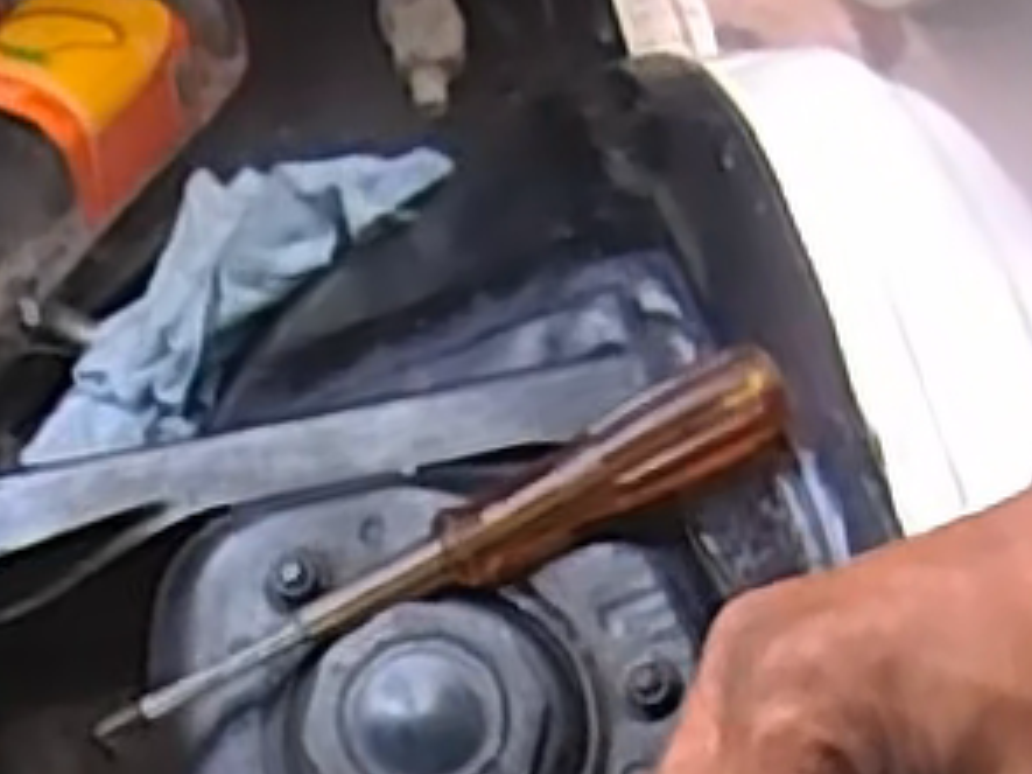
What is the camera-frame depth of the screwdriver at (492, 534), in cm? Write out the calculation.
Opposite edges: (97, 725), (788, 408)
Real size across the view ≈ 21.0 cm
Size in pixels = sqrt((788 - 97)^2 + (725 - 408)^2) = 760 px
Focal length ≈ 2080 px
Depth = focal length * real size / size in pixels = 2080 * 21.0 / 760 = 57.5 cm
